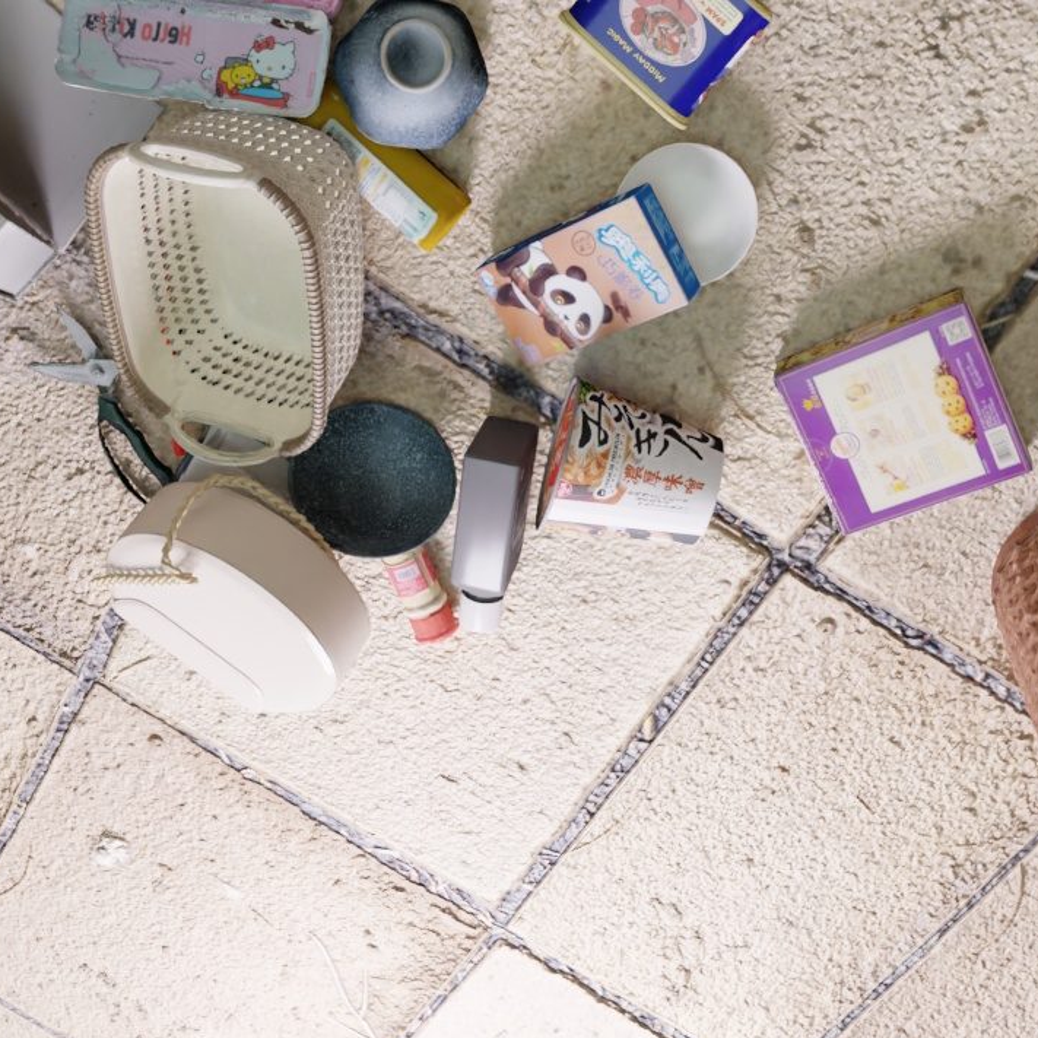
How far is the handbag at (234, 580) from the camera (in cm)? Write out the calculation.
Opposite edges: (138, 513), (349, 671)
True size ≈ 21.4 cm
Apparent size = √((349 − 138)² + (671 − 513)²) = 264 px
Focal length ≈ 1340 px
Distance from the camera = focal length × true size ÷ apparent size = 1340 × 21.4 ÷ 264 = 108.6 cm
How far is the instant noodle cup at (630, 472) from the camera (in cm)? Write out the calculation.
Opposite edges: (550, 451), (719, 493)
True size ≈ 13.4 cm
Apparent size = √((719 − 550)² + (493 − 451)²) = 174 px
Distance from the camera = focal length × true size ÷ apparent size = 1340 × 13.4 ÷ 174 = 103.2 cm
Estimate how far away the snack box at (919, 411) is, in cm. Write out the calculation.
Opposite edges: (806, 452), (997, 375)
True size ≈ 15.4 cm
Apparent size = √((997 − 806)² + (452 − 375)²) = 206 px
Distance from the camera = focal length × true size ÷ apparent size = 1340 × 15.4 ÷ 206 = 100.2 cm
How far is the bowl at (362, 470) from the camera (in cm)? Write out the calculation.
Opposite edges: (288, 480), (456, 480)
True size ≈ 13.9 cm
Apparent size = 456 − 288 = 168 px
Distance from the camera = focal length × true size ÷ apparent size = 1340 × 13.9 ÷ 168 = 110.9 cm
